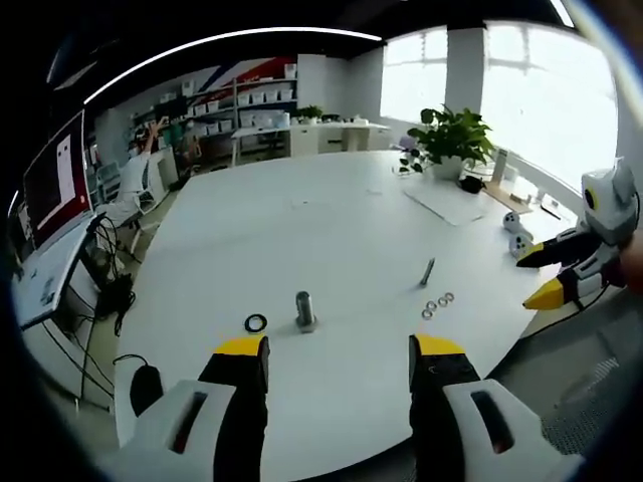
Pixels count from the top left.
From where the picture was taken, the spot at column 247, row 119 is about 4.23 m away.
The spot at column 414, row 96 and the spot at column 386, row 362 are 3.80 m apart.
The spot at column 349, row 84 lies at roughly 4.21 m from the camera.
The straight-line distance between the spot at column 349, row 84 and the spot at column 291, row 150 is 3.15 m.
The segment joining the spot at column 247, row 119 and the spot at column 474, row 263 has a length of 5.48 m.
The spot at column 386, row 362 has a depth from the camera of 0.24 m.
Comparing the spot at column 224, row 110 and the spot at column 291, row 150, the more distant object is the spot at column 224, row 110.
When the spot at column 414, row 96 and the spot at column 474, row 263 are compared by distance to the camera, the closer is the spot at column 474, row 263.
